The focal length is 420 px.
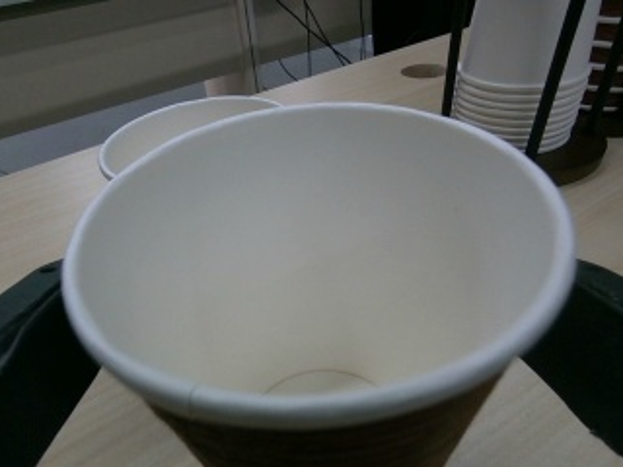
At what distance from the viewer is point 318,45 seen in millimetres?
1710

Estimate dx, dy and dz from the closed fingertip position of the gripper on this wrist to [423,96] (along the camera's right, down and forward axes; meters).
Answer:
(0.103, -0.136, 0.289)

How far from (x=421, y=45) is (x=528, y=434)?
1.647ft

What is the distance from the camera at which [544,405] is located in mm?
158

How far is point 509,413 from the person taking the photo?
15.6 cm

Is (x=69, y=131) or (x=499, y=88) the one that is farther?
(x=69, y=131)

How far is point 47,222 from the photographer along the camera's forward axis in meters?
0.275

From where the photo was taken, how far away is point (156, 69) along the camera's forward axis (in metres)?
1.428

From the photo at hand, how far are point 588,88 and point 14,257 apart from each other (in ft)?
1.310

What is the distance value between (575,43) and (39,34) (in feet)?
4.670

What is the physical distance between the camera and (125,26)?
4.295 ft

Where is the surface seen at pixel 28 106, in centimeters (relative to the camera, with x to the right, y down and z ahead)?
(-89.0, -40.2, 125.4)

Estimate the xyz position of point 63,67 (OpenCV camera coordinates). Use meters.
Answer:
(-0.779, -0.524, 1.262)

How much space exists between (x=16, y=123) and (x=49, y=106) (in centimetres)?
11.4

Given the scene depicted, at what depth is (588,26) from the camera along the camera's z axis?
241 mm

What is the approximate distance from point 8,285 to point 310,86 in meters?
0.339

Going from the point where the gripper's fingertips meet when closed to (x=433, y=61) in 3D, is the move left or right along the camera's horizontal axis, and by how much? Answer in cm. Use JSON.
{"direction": "right", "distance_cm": 13.6}

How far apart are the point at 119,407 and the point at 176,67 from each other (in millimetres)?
1516

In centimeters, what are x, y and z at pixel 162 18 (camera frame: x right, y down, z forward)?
(-49.5, -71.5, 136.2)

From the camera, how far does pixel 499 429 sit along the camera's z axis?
152 mm

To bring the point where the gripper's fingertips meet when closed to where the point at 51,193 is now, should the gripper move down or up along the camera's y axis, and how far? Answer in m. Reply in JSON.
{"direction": "up", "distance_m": 0.038}

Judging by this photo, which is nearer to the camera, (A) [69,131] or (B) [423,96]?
(B) [423,96]

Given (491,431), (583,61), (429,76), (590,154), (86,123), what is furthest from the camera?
(86,123)

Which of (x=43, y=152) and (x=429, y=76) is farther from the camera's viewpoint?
(x=43, y=152)

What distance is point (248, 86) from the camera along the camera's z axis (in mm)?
1678

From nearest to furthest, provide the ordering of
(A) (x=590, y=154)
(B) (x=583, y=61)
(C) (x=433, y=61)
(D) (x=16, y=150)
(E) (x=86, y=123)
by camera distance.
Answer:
(B) (x=583, y=61)
(A) (x=590, y=154)
(C) (x=433, y=61)
(D) (x=16, y=150)
(E) (x=86, y=123)

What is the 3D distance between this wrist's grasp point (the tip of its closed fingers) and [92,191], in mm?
255
